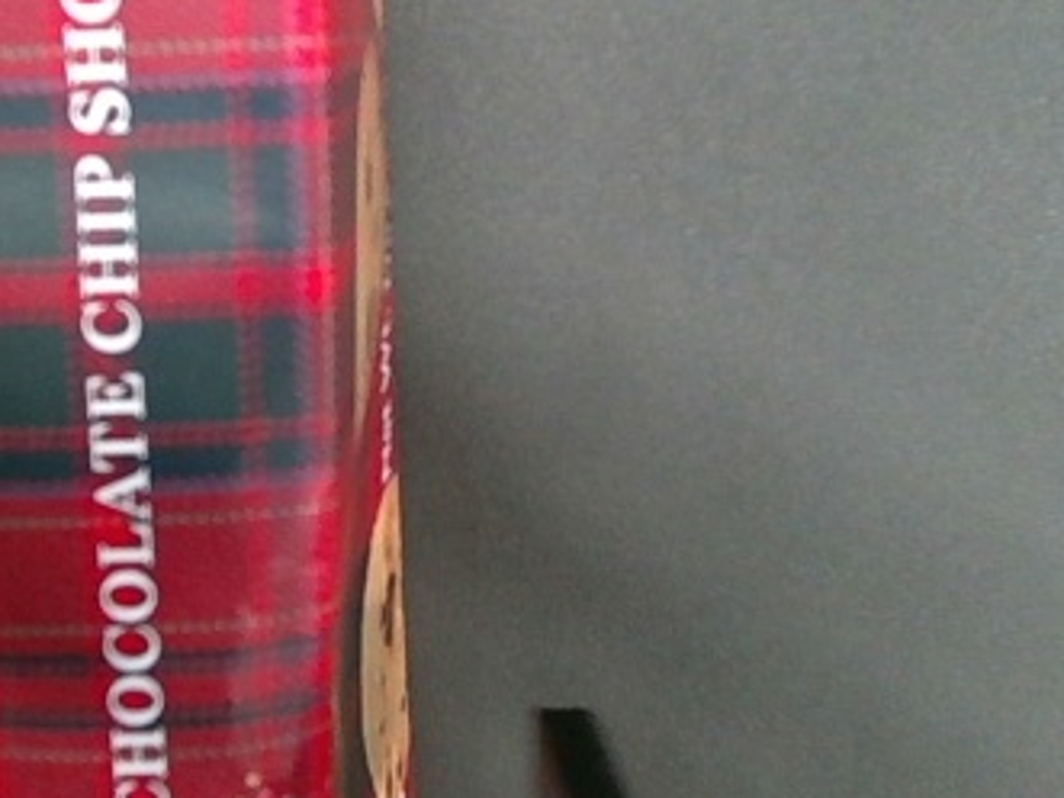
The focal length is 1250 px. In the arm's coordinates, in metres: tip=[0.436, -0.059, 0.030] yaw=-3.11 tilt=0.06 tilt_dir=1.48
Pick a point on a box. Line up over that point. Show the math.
Box: pixel (104, 294)
Spot straight below the gripper: (261, 741)
Offset right in the picture ≈ -0.005 m
Offset up in the picture ≈ 0.071 m
Picture right, in the arm's axes = (cos(yaw), sin(yaw)) = (cos(-3.11), sin(-3.11)) = (-1.000, -0.032)
Picture up, in the arm's axes = (-sin(yaw), cos(yaw)) = (0.032, -1.000)
Move = offset right * picture right + offset up * picture up = -0.005 * (-1.000, -0.032) + 0.071 * (0.032, -1.000) = (0.007, -0.071) m
Goal = tip + move = (0.436, -0.059) + (0.007, -0.071) = (0.443, -0.130) m
Length of the move = sqrt(0.007^2 + (-0.071)^2) = 0.071 m
Lined up to begin with (within 0.02 m)? 0.071 >= 0.02, so no
